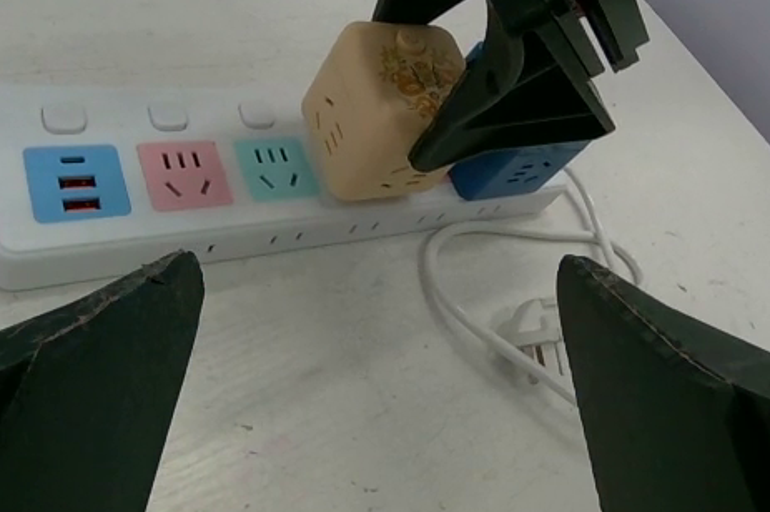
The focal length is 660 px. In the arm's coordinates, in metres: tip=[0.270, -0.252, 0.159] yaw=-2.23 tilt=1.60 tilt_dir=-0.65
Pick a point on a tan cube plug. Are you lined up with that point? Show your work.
Tan cube plug: pixel (378, 115)
Going straight down, the gripper lands at: (209, 460)
Error right in the picture: about 0.018 m
Error up in the picture: about 0.102 m
Picture right, in the arm's axes = (cos(yaw), sin(yaw)) = (cos(-2.23), sin(-2.23)) = (-0.612, -0.790)
Picture up, in the arm's axes = (-sin(yaw), cos(yaw)) = (0.790, -0.612)
Move = error right * picture right + error up * picture up = 0.018 * (-0.612, -0.790) + 0.102 * (0.790, -0.612) = (0.070, -0.077) m
New position = tip + move = (0.270, -0.252) + (0.070, -0.077) = (0.340, -0.329) m
Distance to move = sqrt(0.070^2 + (-0.077)^2) = 0.104 m
Lined up (within 0.02 m)? 0.104 >= 0.02, so no
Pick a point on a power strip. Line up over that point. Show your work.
Power strip: pixel (113, 248)
Going straight down, the gripper lands at: (209, 460)
Error right in the picture: about -0.057 m
Error up in the picture: about 0.059 m
Picture right, in the arm's axes = (cos(yaw), sin(yaw)) = (cos(-2.23), sin(-2.23)) = (-0.612, -0.790)
Picture up, in the arm's axes = (-sin(yaw), cos(yaw)) = (0.790, -0.612)
Move = error right * picture right + error up * picture up = -0.057 * (-0.612, -0.790) + 0.059 * (0.790, -0.612) = (0.081, 0.009) m
New position = tip + move = (0.270, -0.252) + (0.081, 0.009) = (0.351, -0.243) m
Distance to move = sqrt(0.081^2 + 0.009^2) = 0.081 m
Lined up before moving (within 0.02 m)? 0.081 >= 0.02, so no
